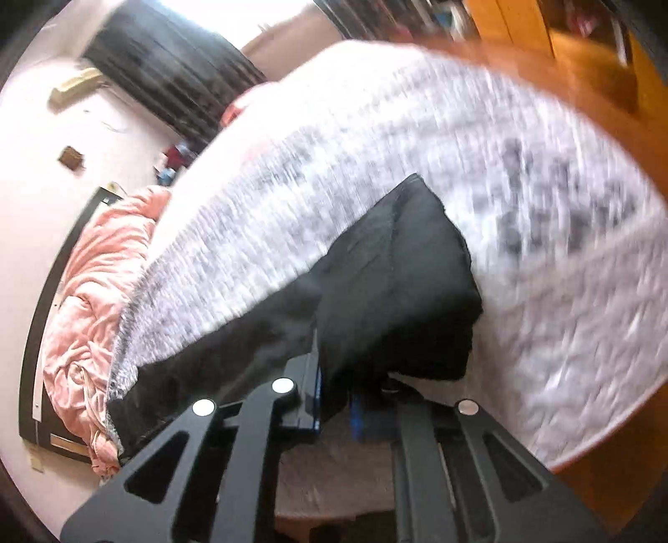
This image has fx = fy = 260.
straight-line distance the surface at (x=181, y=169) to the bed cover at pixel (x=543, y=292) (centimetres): 253.3
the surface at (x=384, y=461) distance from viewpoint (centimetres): 17.2
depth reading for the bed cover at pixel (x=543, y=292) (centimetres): 16.4
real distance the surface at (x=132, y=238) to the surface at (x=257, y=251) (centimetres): 104.0
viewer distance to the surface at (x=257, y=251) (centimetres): 39.1
